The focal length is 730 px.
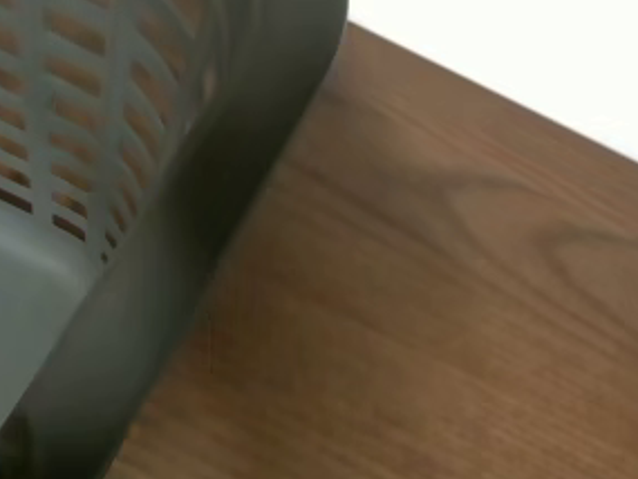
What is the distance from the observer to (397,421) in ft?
1.340

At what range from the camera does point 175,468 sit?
371 mm

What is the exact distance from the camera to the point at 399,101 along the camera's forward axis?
0.499 metres

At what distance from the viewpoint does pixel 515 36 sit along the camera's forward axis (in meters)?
0.483

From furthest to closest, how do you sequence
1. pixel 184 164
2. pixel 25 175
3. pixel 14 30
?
1. pixel 25 175
2. pixel 14 30
3. pixel 184 164

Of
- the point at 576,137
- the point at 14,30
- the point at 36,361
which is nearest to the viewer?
the point at 14,30

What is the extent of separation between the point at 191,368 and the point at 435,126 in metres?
0.234

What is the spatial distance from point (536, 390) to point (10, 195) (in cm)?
31.7

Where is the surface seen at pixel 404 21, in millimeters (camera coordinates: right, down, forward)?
(60, -153, 507)

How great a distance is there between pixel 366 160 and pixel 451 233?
0.073 m

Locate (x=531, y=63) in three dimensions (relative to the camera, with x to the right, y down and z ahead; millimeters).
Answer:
(148, -122, 498)

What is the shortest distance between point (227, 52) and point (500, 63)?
1.246 feet

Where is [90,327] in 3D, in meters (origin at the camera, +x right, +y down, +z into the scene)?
(-0.037, 0.014, 0.120)

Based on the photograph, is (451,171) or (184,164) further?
(451,171)

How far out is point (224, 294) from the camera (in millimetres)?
414

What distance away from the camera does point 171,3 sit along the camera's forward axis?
204 mm

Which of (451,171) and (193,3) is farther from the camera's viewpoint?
(451,171)

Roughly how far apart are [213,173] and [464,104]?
0.404 meters

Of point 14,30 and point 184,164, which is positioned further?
point 14,30

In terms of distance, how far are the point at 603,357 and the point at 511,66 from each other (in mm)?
208

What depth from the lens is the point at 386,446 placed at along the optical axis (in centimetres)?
40.2

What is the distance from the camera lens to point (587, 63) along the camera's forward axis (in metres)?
0.480

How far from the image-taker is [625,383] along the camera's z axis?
455mm
